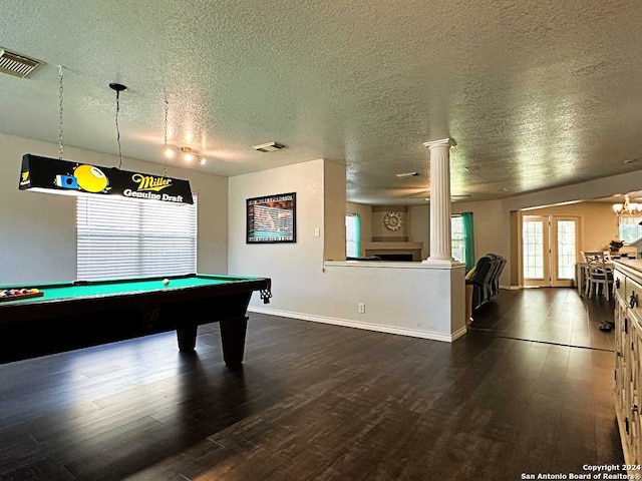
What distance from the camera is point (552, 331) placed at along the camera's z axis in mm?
4734

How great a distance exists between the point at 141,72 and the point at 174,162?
304 centimetres

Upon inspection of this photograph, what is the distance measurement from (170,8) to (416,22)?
1.36 metres

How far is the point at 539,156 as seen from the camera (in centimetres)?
520

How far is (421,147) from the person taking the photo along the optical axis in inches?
187

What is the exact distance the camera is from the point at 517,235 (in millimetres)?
9531

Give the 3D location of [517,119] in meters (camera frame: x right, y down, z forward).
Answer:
(1.97, -1.22, 3.66)

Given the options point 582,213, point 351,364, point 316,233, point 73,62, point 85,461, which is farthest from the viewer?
point 582,213

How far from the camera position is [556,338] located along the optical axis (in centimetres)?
438

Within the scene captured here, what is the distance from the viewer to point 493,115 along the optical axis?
140 inches

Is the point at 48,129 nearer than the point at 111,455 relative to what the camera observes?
No

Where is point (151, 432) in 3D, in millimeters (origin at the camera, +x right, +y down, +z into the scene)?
(-1015, 1153, 2186)

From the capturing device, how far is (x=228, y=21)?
2.06 metres

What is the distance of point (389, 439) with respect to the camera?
6.87ft

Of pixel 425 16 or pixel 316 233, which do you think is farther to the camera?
pixel 316 233

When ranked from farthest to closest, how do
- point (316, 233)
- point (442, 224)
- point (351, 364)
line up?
point (316, 233), point (442, 224), point (351, 364)

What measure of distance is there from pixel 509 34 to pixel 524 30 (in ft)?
0.26

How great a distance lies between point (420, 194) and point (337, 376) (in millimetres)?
6608

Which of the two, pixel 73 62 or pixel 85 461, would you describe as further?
pixel 73 62

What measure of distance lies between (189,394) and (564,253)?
10.4 m

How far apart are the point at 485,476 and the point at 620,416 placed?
3.07 feet

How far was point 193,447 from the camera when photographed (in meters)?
2.02

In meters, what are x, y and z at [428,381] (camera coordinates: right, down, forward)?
(0.88, 1.16, 2.99)
